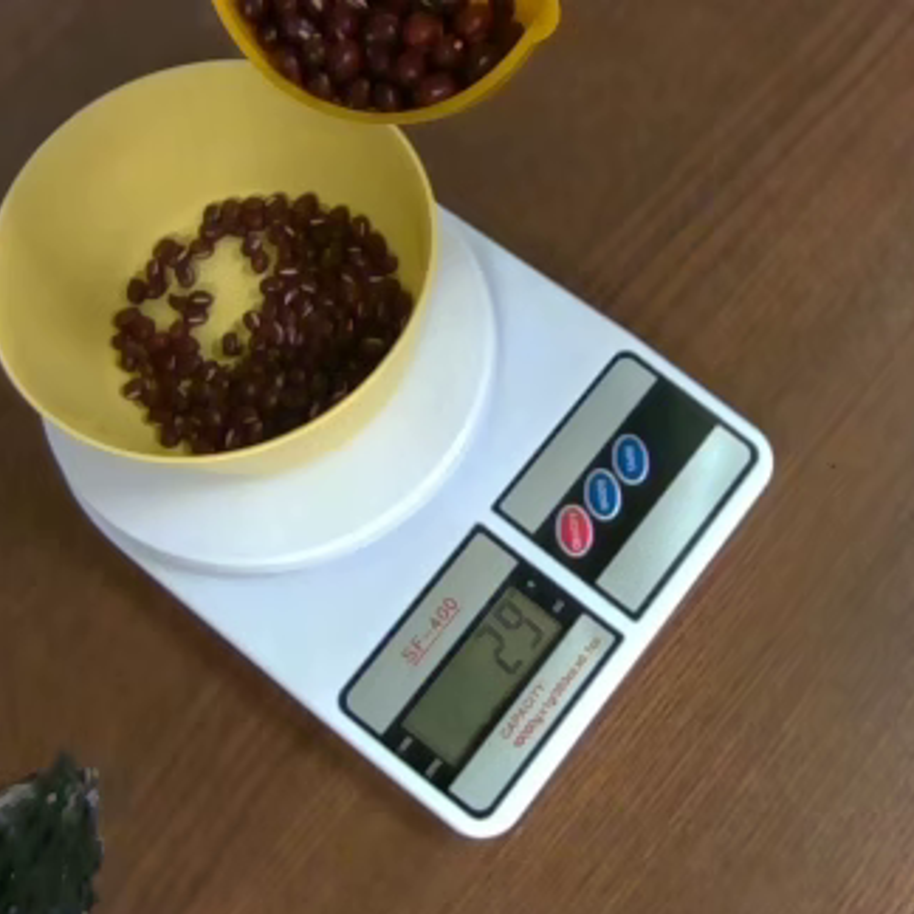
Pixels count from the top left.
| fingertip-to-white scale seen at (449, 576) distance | 7 inches |
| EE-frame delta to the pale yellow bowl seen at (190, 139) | 4 inches to the left / 2 inches up / 9 inches forward |
